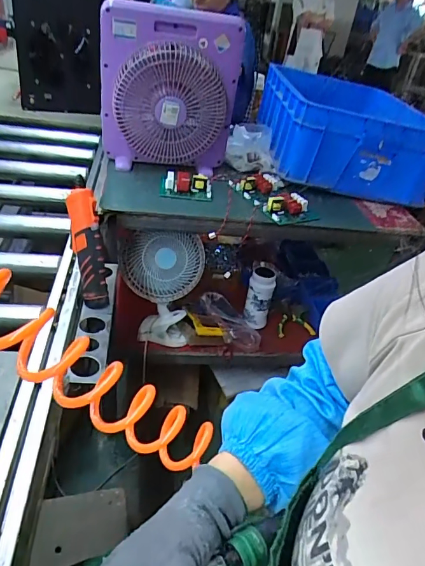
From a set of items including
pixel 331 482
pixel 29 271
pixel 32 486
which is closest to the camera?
pixel 331 482

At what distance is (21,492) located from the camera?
417mm

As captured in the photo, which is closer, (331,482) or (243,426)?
(331,482)

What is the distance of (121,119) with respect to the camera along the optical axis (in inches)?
36.30

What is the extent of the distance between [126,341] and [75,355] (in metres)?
0.76

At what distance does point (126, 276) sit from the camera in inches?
40.23

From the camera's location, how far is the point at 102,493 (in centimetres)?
101.1

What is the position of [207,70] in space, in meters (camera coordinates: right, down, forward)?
(-0.011, -0.471, 0.943)

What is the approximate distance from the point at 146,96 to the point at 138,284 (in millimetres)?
420

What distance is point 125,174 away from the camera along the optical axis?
3.248 ft

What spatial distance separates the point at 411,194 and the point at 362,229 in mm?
191

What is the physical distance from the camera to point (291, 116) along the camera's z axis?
3.456 feet

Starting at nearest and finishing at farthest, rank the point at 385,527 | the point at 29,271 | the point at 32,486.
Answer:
the point at 385,527
the point at 32,486
the point at 29,271

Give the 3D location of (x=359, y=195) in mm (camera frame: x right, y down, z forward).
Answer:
(365, -218, 1060)

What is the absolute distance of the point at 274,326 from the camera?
1.24 metres

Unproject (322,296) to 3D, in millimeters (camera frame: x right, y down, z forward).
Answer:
(349, 41, 1353)

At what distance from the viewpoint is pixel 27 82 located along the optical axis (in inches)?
48.22

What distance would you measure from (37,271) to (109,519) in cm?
61.3

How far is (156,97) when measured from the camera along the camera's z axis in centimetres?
89.3

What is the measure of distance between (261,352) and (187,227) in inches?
17.11

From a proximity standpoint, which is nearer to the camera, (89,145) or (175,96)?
(175,96)

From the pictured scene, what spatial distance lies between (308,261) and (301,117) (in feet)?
1.82

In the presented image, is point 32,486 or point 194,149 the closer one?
point 32,486
